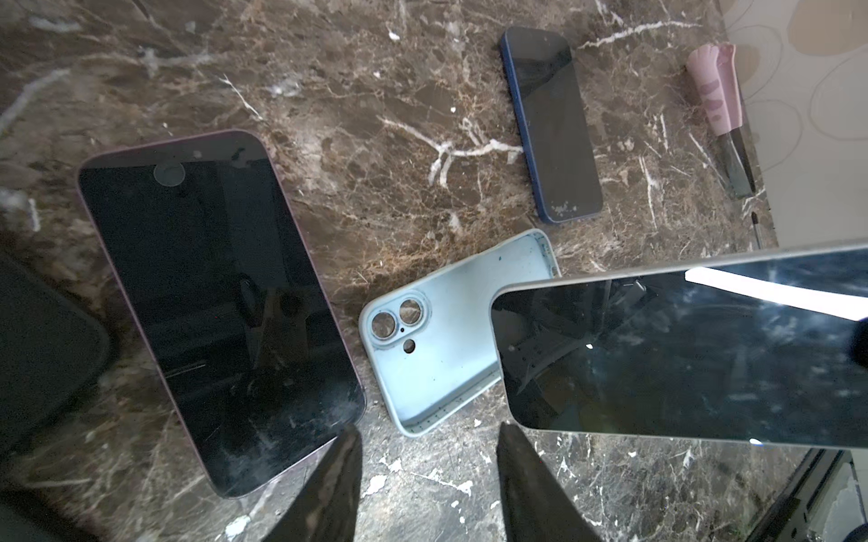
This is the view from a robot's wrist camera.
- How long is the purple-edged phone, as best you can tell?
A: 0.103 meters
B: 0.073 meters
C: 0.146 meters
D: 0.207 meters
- C
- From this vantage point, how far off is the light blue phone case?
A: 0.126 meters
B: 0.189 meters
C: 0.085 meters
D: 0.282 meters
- B
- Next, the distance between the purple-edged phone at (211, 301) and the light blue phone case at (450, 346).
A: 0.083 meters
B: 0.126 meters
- B
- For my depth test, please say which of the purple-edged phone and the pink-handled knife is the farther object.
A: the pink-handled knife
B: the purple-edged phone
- A
